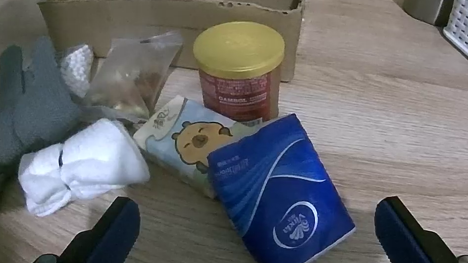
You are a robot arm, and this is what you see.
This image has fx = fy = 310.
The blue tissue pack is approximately 5.6cm in width.
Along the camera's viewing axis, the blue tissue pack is 14.9cm out.
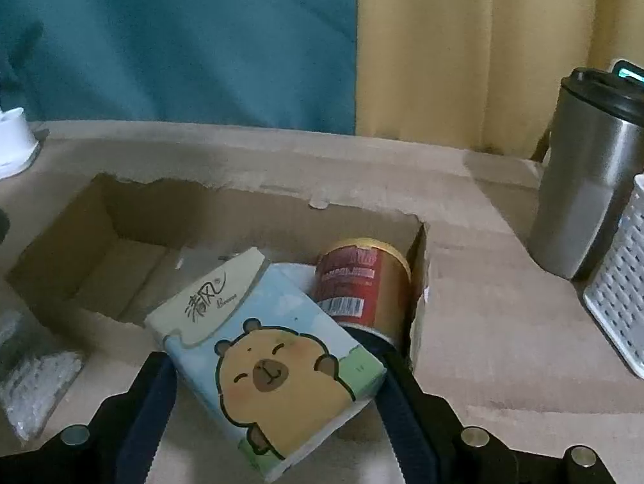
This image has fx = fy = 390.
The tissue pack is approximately 4.4cm in width.
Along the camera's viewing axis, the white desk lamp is 46.7cm out.
